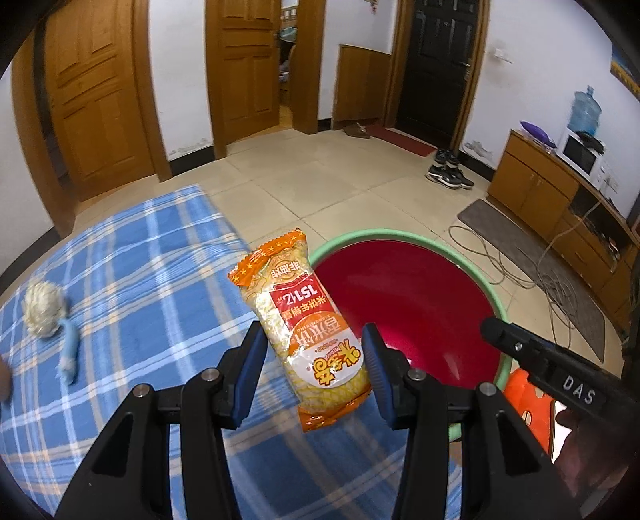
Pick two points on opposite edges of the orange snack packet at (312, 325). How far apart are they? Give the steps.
True span ≈ 3.5 cm
Edge pixels: (272, 346), (339, 313)
Span in the image = √((339 − 272)² + (346 − 313)²) = 75 px
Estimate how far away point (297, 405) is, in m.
0.148
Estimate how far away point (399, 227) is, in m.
1.165
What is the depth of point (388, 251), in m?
0.301
